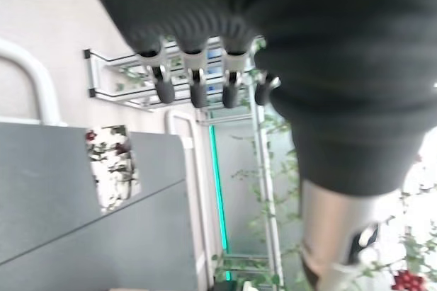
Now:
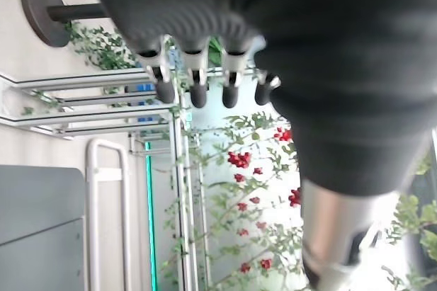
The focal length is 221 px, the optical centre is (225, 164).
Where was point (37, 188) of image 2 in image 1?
[157, 153]
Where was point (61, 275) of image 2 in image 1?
[178, 226]
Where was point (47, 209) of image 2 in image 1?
[165, 171]
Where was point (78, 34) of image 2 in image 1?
hidden
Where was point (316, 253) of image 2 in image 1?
on the gripper
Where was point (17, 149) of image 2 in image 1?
[117, 122]
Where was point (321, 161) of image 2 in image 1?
on the gripper
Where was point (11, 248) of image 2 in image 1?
[149, 202]
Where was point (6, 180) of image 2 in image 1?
[139, 146]
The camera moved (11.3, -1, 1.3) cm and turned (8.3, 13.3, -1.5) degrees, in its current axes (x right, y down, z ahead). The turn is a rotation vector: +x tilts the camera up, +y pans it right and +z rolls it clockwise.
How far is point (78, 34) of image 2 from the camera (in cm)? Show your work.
Same point in image 1: hidden, so can't triangulate
Estimated depth ≈ 138.0 cm
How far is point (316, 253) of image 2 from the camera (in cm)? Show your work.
Same point in image 1: it moves with the camera, so can't triangulate
Estimated depth ≈ 9.0 cm
